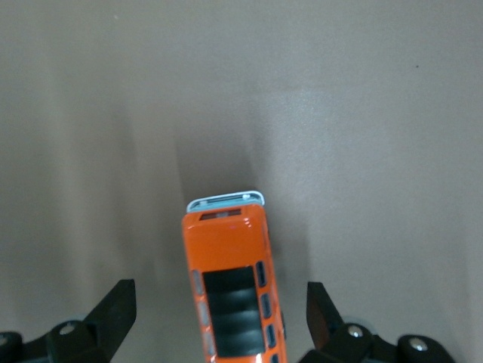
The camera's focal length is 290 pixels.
what correction lines the end effector up with the bus at [230, 280]? horizontal and vertical
Tell me briefly.
=> Translate 0.004 meters right and 0.012 meters up.
distance camera the bus at [230, 280]
Tell me briefly.
=> 0.148 meters.
